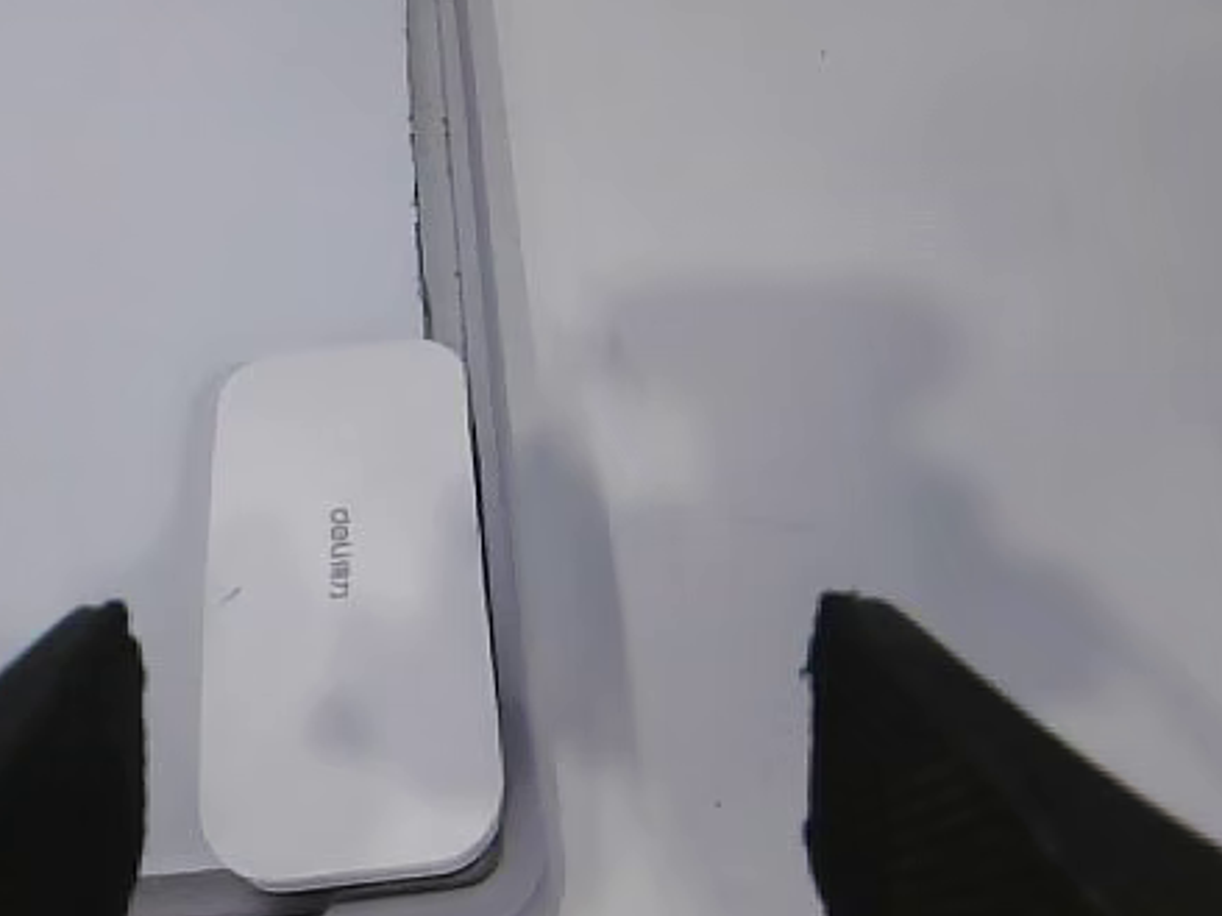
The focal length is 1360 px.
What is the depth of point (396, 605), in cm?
29.0
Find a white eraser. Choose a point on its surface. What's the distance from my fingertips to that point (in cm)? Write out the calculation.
Where the fingertips would meet: pixel (469, 687), depth: about 12.1 cm
White eraser: pixel (346, 605), depth: about 29.1 cm
Forward = object depth - fingertip depth = 29.1 - 12.1 = 17.0 cm
Right of the fingertips: about -2.8 cm
Down from the fingertips: about 1.8 cm
Total distance = sqrt(forward^2 + right^2 + down^2) = sqrt(17.0^2 + (-2.8)^2 + 1.8^2) = 17.3 cm
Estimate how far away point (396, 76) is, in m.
0.442
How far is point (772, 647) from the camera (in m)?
0.327
